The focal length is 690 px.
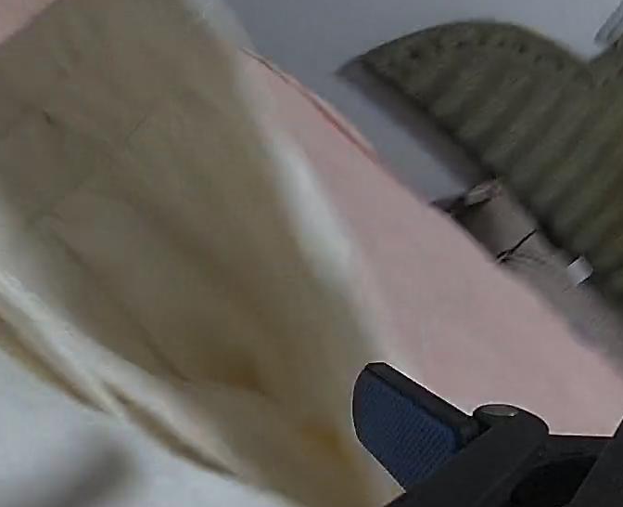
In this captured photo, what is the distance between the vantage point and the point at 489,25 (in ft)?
4.45

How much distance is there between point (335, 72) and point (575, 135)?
0.55 metres

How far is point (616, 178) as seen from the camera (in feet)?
4.75

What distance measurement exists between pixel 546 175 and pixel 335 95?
500 mm

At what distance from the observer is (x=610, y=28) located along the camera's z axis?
136.9 centimetres

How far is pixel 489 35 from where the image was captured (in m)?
1.36

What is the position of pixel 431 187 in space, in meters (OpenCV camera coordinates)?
(0.270, -0.142, 1.515)

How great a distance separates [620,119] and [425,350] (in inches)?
45.07

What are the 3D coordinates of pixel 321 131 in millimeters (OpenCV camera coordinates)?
(11, -117, 662)

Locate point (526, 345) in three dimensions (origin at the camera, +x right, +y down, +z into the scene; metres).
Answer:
(0.220, 0.093, 0.672)

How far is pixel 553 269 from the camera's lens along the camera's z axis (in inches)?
49.13

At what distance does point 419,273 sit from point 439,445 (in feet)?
1.58

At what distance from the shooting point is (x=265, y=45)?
4.713ft

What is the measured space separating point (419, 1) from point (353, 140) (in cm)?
79.0

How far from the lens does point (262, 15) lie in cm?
141.2

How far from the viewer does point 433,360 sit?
49.1cm

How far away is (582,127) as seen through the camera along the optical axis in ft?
4.63
